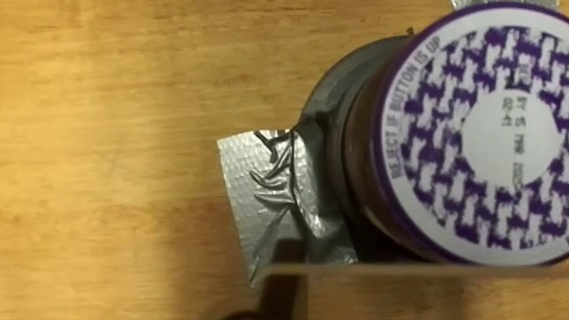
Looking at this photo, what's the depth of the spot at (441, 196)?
The spot at (441, 196) sits about 14.8cm away.
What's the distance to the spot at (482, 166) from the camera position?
14.9cm, roughly.
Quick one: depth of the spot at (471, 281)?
It's about 28.7cm away.
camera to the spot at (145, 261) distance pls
The camera is 28.8cm from the spot at (145, 261).
